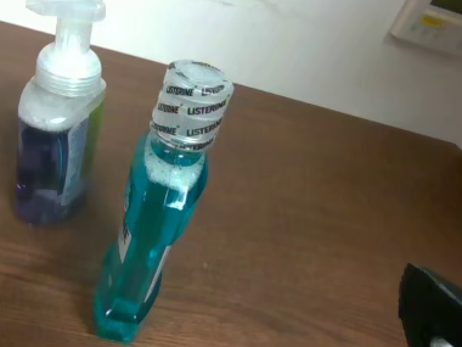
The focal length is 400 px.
Input: In the direction the gripper is pointing, how far off is the blue mouthwash bottle at (168, 172)?
[A] 56 millimetres
[B] 92 millimetres
Output: B
Input: am I lined up on the blue mouthwash bottle at (168, 172) to within 30 millimetres
[A] No
[B] Yes
Output: B
